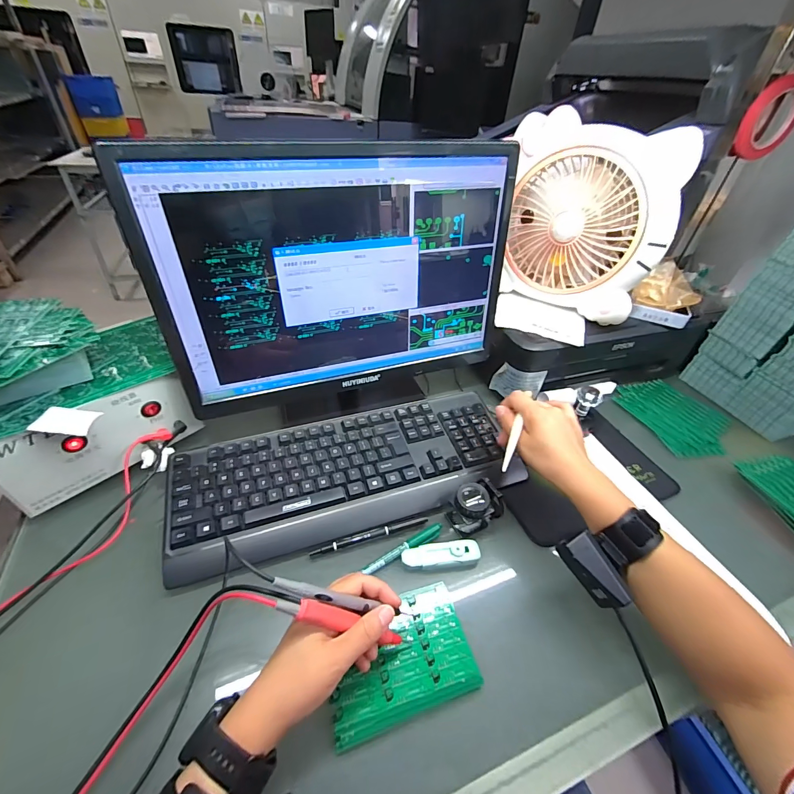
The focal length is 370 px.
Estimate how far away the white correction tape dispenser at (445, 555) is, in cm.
41.3
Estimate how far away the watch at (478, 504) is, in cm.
43.9
